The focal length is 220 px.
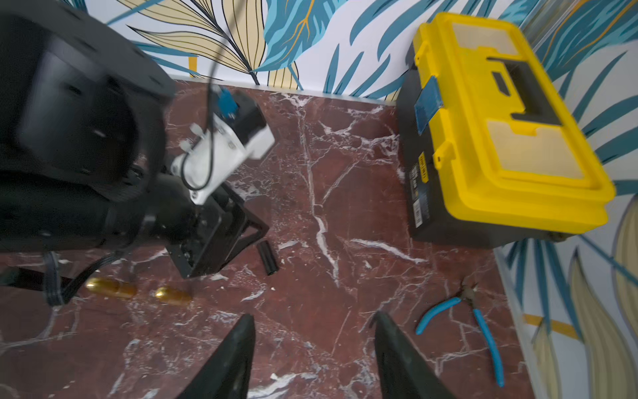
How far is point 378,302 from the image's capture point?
1.123 ft

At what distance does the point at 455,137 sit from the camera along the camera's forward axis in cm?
28.7

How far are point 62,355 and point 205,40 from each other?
555mm

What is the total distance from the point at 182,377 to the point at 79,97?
12.81 inches

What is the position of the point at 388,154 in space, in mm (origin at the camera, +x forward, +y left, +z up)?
(472, -159, 83)

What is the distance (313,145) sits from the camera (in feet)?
1.536

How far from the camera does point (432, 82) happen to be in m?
0.342

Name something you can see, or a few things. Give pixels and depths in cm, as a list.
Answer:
- cap (269, 258): 35.6 cm
- yellow toolbox (501, 131): 26.9 cm

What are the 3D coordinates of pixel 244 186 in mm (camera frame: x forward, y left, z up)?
(415, 127, 18)

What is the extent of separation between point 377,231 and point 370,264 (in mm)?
57

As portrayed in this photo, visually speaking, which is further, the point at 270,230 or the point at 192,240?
the point at 270,230

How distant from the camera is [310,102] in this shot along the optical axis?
1.718 ft

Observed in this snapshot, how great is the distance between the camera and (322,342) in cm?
31.4

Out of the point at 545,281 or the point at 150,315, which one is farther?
the point at 545,281

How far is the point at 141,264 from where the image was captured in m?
0.343

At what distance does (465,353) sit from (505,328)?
8.0 centimetres

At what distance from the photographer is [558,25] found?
0.386m

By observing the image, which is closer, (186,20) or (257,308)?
(257,308)
